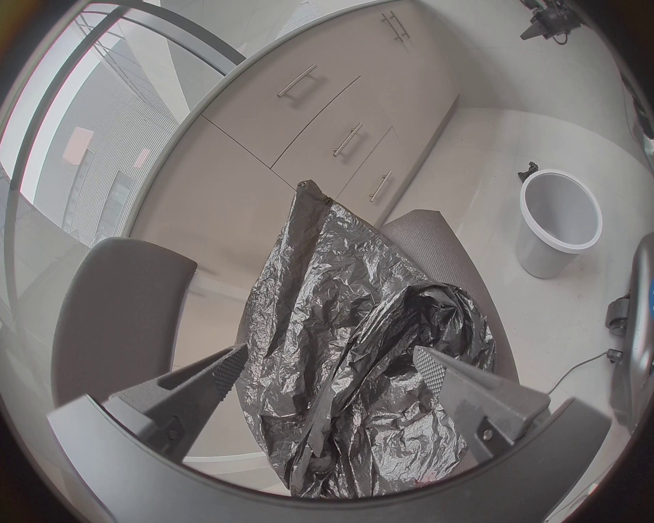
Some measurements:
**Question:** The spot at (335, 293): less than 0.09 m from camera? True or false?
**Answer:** False

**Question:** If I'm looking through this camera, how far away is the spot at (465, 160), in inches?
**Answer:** Roughly 25.4 in

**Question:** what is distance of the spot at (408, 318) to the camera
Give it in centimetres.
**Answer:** Roughly 13.1 cm

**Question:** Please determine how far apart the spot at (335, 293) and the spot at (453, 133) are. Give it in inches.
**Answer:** Roughly 48.1 in

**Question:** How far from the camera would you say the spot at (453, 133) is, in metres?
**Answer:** Roughly 0.750 m

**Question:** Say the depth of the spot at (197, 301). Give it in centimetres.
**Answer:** Roughly 44.3 cm

